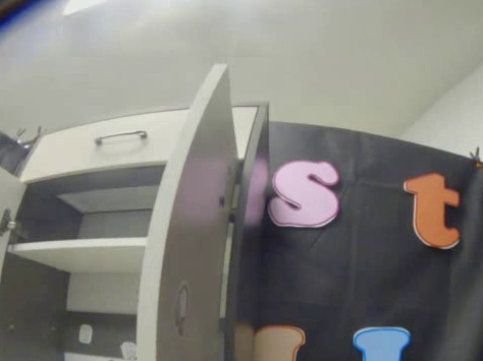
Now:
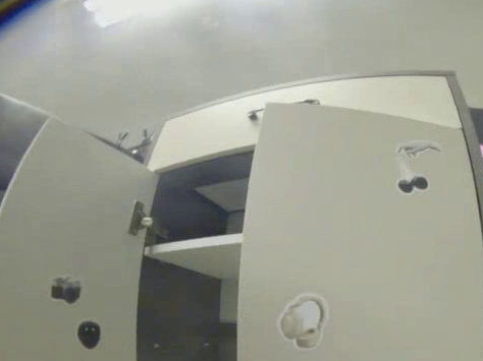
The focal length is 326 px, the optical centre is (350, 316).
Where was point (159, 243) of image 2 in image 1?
[21, 242]
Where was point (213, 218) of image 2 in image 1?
[70, 220]
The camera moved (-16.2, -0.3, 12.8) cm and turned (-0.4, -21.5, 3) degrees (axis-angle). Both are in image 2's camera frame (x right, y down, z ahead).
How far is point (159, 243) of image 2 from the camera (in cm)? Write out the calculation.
Match in image 1: (21, 242)
Lens distortion: too large to triangulate
Depth ~ 46.6 cm
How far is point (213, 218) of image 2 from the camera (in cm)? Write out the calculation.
Match in image 1: (70, 220)
Lens distortion: too large to triangulate
Depth ~ 63.2 cm
